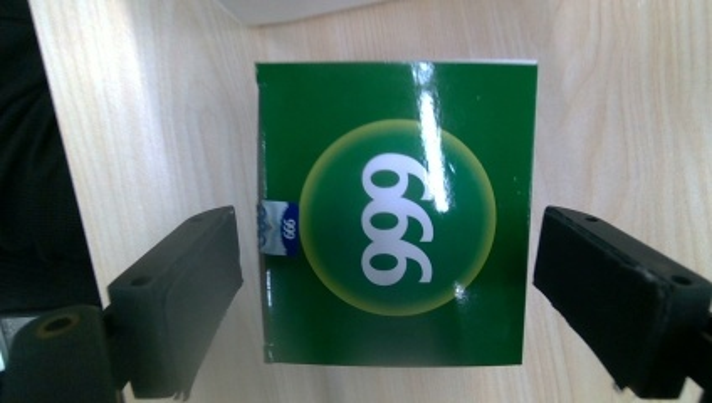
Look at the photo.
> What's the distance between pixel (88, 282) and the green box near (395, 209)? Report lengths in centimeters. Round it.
The distance is about 37 centimeters.
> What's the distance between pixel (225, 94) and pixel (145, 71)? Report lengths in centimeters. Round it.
The distance is about 4 centimeters.
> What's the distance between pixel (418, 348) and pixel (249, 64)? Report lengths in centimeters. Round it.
The distance is about 14 centimeters.
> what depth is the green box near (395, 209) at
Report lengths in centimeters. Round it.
About 10 centimeters.
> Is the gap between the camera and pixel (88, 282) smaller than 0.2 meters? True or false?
false
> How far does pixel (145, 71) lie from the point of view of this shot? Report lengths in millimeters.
Maybe 173 millimeters.
